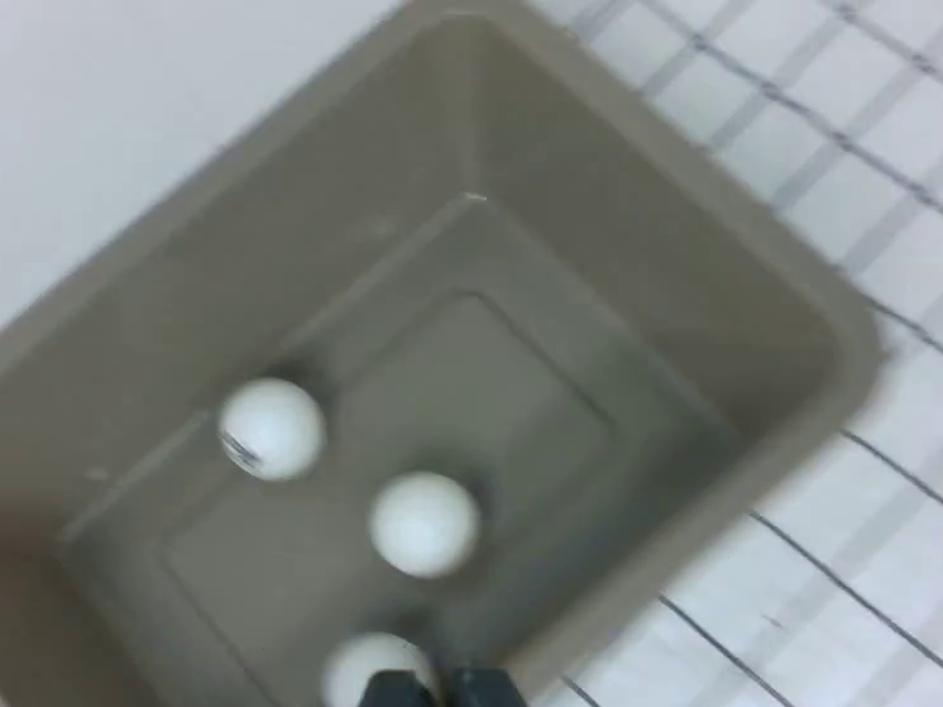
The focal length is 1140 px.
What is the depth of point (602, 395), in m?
0.463
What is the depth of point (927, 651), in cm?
42.4
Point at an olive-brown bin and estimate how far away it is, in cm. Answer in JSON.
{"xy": [671, 318], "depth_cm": 44.0}
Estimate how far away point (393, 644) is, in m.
0.436
